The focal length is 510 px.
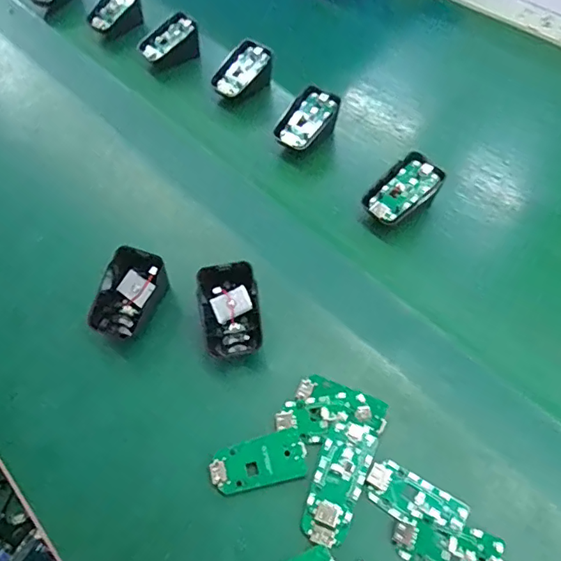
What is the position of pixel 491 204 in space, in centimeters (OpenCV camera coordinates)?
(40.4, -14.7, 97.2)

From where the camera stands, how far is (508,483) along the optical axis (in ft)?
1.076

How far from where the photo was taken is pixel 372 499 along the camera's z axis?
32.5 centimetres

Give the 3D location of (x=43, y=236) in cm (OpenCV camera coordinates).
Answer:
(-20.5, -3.8, 43.8)

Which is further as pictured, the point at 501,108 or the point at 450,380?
the point at 501,108

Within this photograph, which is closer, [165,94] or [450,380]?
[450,380]

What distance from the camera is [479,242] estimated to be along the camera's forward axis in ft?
3.287

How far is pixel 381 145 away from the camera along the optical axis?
526mm

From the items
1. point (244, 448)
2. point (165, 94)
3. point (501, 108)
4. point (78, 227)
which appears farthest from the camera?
point (501, 108)

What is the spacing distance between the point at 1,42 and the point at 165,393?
549mm

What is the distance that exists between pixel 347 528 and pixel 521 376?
0.783 meters

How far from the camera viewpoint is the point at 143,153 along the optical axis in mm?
518

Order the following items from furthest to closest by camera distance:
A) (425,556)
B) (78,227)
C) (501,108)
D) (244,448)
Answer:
(501,108)
(78,227)
(244,448)
(425,556)

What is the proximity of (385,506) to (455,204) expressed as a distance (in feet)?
2.533

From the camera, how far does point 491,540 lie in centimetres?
30.6

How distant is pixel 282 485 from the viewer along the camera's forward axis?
33.3 centimetres

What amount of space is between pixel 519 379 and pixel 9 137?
92.1 cm

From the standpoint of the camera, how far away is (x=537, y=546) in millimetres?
305

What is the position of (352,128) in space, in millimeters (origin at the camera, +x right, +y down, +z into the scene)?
(76, -161, 536)

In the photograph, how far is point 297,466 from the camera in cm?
33.8

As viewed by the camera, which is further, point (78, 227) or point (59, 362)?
point (78, 227)

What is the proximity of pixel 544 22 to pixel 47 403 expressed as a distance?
684 mm

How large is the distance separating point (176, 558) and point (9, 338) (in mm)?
222
